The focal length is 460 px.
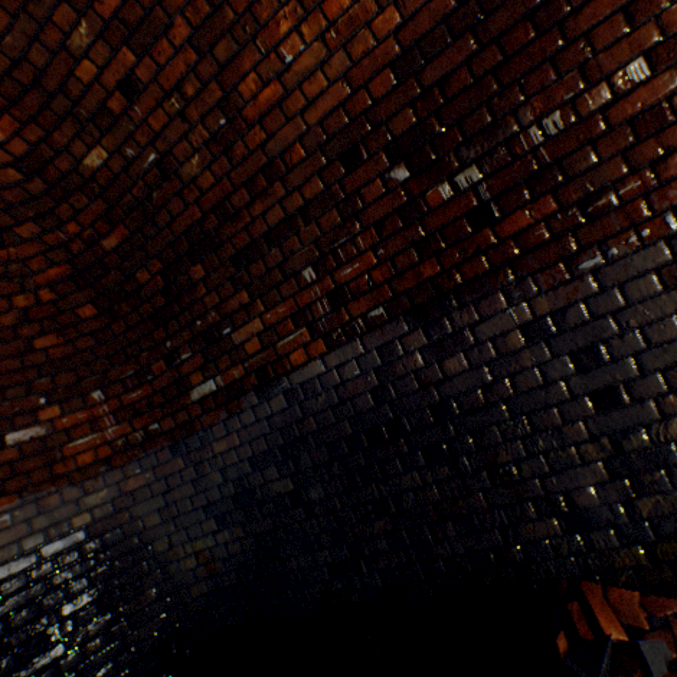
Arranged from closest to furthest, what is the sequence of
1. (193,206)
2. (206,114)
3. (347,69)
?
(347,69) < (206,114) < (193,206)

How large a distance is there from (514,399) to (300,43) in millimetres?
1892

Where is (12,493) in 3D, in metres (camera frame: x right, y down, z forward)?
(-1.99, 0.95, 3.02)

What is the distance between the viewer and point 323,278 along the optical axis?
2465mm

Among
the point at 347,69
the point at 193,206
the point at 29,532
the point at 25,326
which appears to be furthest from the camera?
the point at 25,326

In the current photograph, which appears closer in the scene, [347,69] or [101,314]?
[347,69]

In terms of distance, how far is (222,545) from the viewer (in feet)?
10.4

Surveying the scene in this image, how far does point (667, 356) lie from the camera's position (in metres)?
1.70

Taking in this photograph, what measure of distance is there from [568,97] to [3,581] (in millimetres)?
3842

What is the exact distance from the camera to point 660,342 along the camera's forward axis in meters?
1.71

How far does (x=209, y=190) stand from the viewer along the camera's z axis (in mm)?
2627

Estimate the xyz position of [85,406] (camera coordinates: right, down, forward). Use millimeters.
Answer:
(-1737, 471, 3357)

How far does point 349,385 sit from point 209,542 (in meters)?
1.63

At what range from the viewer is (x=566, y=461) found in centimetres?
195

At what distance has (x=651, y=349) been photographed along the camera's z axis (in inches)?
67.9

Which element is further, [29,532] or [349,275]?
[29,532]

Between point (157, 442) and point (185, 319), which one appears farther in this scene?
point (157, 442)

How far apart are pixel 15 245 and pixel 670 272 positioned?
3.60 metres

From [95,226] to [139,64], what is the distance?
1076mm

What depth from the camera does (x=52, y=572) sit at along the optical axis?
3.02 m

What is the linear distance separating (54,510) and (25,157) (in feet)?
7.14

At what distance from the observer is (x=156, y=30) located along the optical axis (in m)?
2.24

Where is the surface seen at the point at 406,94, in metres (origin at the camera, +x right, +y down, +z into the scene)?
(0.31, -1.09, 2.02)
